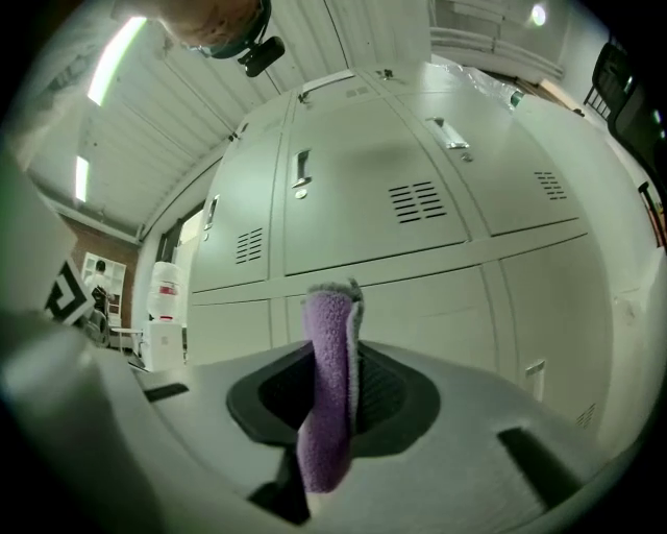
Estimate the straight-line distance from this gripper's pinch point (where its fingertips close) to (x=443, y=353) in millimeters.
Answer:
139

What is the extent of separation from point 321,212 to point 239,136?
617 millimetres

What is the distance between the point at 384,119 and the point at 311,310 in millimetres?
389

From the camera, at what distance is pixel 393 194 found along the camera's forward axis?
206 mm

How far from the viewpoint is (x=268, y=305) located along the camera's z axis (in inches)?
8.84

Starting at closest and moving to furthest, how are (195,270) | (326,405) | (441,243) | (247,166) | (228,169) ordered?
(326,405) < (441,243) < (195,270) < (247,166) < (228,169)

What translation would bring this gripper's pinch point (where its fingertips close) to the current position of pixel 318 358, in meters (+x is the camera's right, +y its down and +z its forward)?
(-0.003, 0.005, -0.018)

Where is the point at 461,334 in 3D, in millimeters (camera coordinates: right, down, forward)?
(141, 79, 138)

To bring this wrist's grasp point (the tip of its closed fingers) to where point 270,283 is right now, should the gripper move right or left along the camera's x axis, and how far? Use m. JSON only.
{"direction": "left", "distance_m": 0.092}

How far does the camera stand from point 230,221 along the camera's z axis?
312 mm

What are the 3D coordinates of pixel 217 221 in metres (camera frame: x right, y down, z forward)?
(-0.293, -0.105, 0.336)

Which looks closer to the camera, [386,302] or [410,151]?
[386,302]

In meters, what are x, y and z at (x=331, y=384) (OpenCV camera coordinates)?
(-0.001, 0.075, 0.083)

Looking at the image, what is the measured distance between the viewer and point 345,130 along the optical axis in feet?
0.907

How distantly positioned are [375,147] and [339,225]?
168mm

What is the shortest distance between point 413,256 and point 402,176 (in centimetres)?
12.5

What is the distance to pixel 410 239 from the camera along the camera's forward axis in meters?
0.184

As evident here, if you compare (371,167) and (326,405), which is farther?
(371,167)

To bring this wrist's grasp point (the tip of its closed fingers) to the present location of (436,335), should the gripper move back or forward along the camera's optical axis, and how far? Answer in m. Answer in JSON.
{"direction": "forward", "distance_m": 0.041}

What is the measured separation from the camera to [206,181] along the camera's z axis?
1.668 metres

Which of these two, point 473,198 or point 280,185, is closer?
point 473,198

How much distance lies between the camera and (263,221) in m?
0.274

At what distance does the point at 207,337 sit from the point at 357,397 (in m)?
0.332

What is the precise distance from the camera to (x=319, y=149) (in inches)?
11.09

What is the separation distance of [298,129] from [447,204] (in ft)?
1.304

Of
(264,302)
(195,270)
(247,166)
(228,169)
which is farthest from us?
(228,169)

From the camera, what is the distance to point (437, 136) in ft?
0.683
